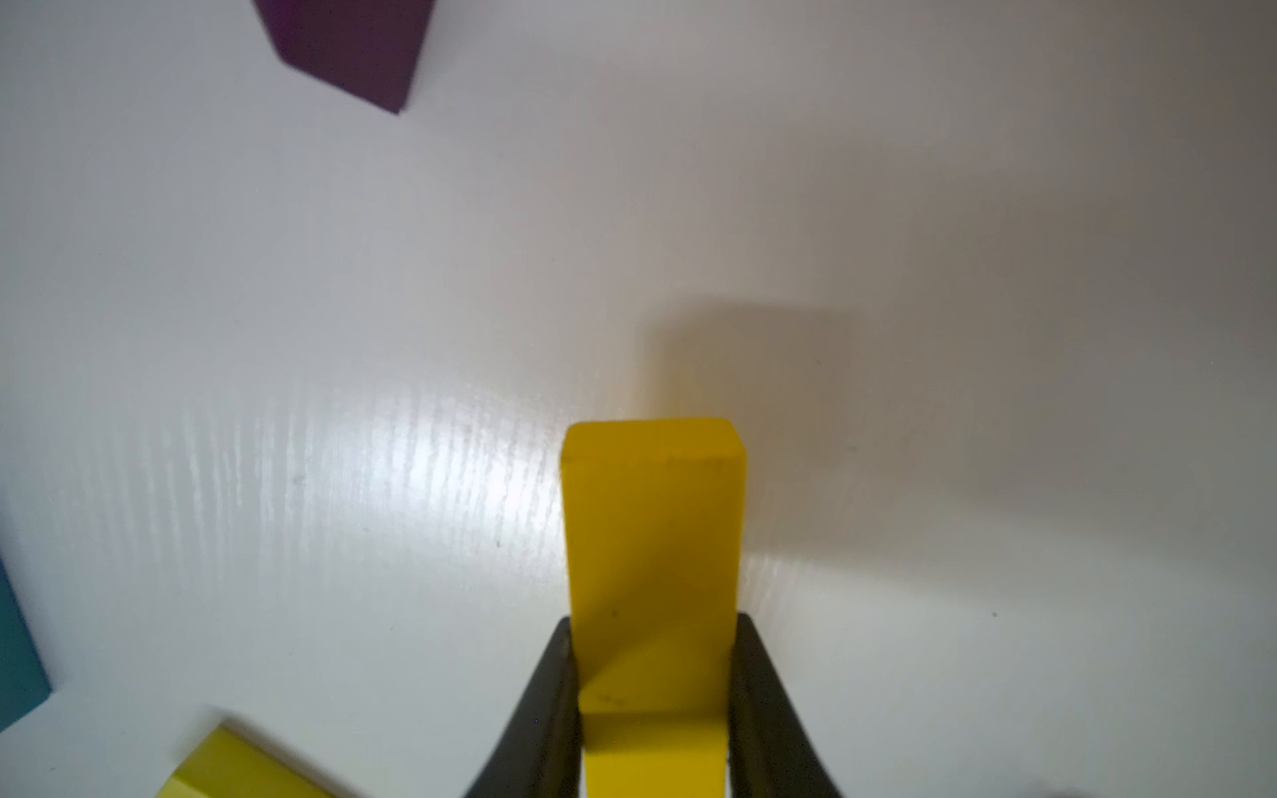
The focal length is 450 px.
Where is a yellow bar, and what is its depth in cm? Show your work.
Position in the image: (645, 552)
Edges: (571, 608), (735, 608)
Span in the image = 735 − 571 = 164 px
Actual span ≈ 2.8 cm
Distance = focal length × actual span ÷ span in the image = 450 × 2.8 ÷ 164 = 7.7 cm
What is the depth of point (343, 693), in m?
0.124
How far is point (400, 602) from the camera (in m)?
0.117
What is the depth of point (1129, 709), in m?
0.123
